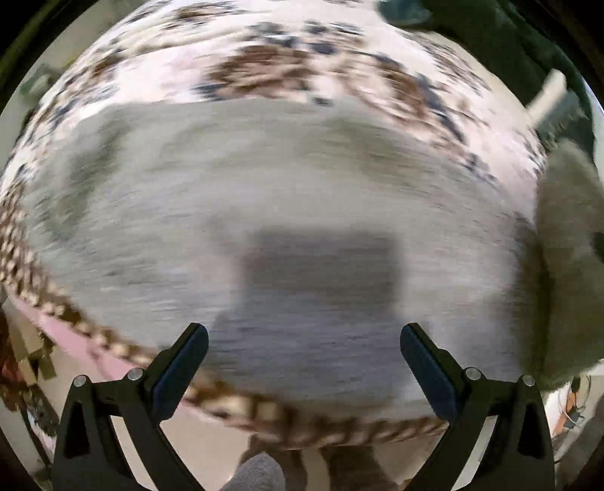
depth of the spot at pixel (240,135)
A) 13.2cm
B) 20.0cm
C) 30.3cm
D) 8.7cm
B
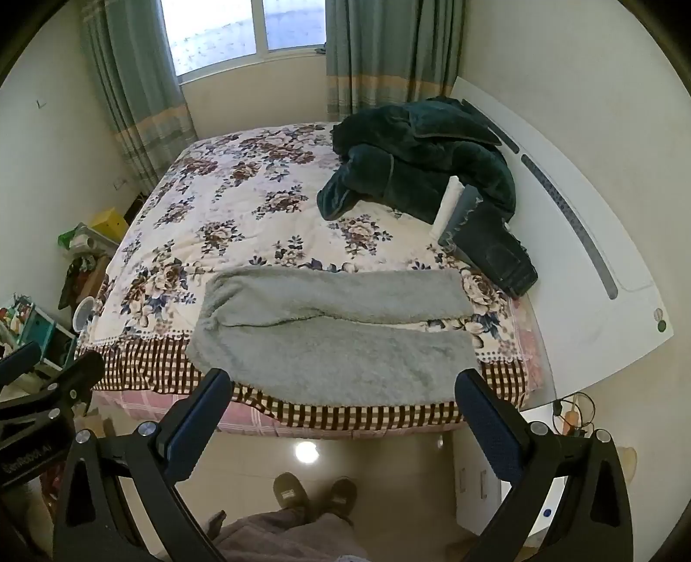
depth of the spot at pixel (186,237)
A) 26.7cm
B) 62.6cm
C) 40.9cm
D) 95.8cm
D
